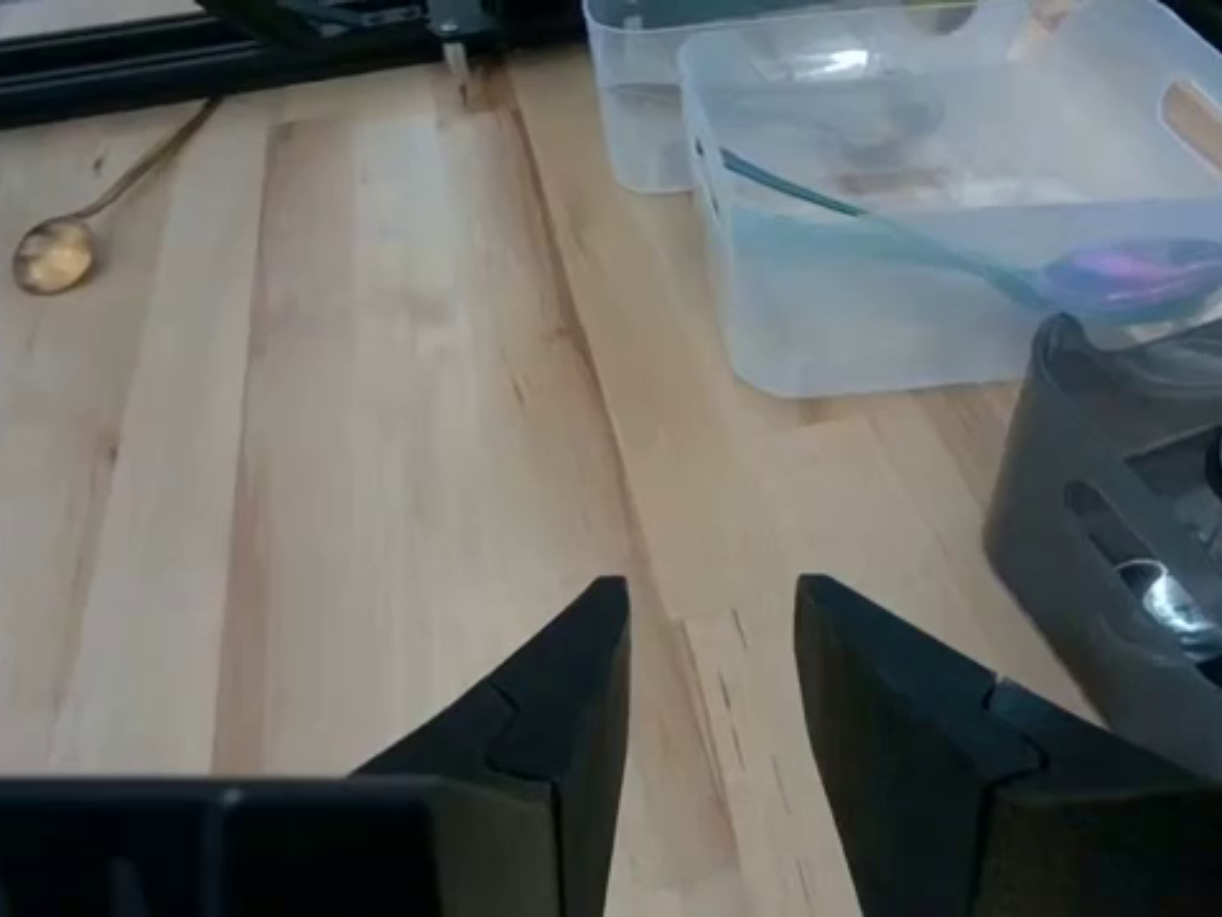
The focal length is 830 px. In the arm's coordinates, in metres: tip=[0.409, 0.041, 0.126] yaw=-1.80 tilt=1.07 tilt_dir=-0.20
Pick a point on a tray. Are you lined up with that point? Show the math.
Tray: pixel (1060, 485)
Going straight down, the gripper lands at: (716, 879)
Offset right in the picture ~ 0.095 m
Offset up in the picture ~ 0.081 m
Picture right, in the arm's axes = (cos(yaw), sin(yaw)) = (cos(-1.80), sin(-1.80)) = (-0.227, -0.974)
Picture up, in the arm's axes = (-sin(yaw), cos(yaw)) = (0.974, -0.227)
Move = offset right * picture right + offset up * picture up = 0.095 * (-0.227, -0.974) + 0.081 * (0.974, -0.227) = (0.057, -0.111) m
Target = tip + move = (0.409, 0.041) + (0.057, -0.111) = (0.466, -0.070) m
Length of the move = sqrt(0.057**2 + (-0.111)**2) = 0.125 m
Lined up (within 0.02 m)? 0.125 >= 0.02, so no
